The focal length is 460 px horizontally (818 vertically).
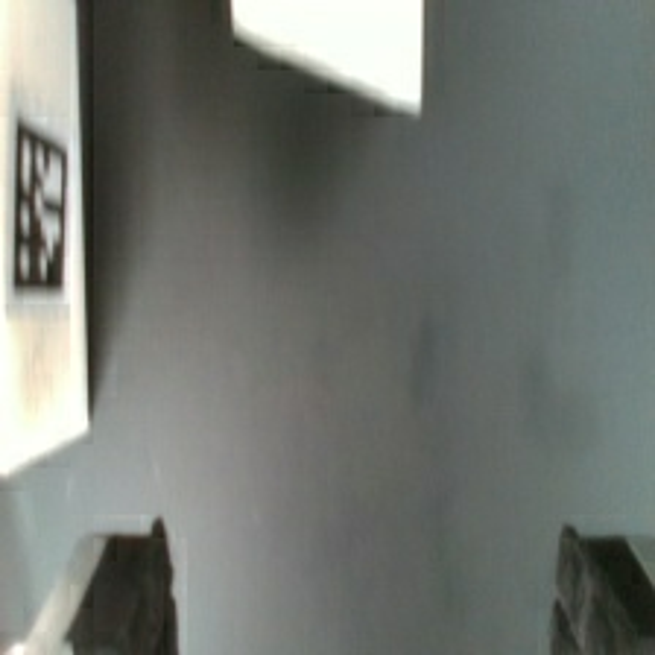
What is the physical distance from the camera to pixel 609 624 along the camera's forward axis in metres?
0.071

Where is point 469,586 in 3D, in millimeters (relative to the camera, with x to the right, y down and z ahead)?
(41, 45, 140)

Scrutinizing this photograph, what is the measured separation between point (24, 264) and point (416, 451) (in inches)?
4.00

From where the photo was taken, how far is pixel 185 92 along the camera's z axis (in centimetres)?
12.0

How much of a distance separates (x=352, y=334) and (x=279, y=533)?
0.133 ft

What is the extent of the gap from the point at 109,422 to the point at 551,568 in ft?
0.433

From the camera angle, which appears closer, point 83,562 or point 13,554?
point 83,562

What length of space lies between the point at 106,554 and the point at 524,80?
11.2 cm

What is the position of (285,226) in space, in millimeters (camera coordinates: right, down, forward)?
(-13, -15, 125)

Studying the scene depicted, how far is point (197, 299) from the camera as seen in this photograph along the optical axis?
12.7 cm

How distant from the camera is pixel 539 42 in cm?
11.8

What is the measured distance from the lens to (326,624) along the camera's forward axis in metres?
0.142

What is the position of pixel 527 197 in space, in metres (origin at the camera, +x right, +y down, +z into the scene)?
(0.052, -0.019, 0.124)

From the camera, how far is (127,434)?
0.436 ft

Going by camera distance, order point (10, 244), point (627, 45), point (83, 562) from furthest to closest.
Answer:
1. point (627, 45)
2. point (10, 244)
3. point (83, 562)

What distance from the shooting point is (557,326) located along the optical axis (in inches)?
5.06

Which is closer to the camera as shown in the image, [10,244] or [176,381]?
[10,244]

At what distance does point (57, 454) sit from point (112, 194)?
4.7 centimetres

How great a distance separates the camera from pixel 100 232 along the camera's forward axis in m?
0.124

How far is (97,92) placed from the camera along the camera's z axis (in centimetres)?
11.9

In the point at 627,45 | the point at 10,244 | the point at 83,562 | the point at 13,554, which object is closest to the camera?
the point at 83,562

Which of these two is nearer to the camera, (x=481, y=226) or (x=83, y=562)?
(x=83, y=562)

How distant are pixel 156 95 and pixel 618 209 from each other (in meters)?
0.123
